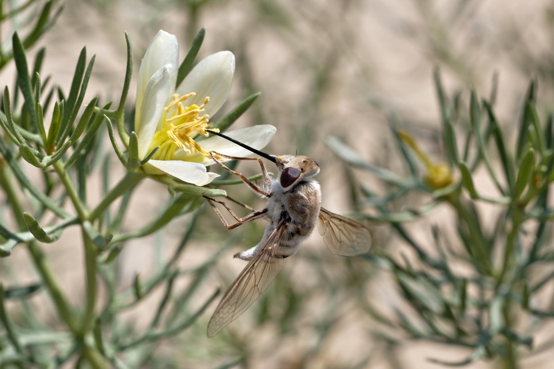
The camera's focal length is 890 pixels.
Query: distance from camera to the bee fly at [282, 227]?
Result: 116mm
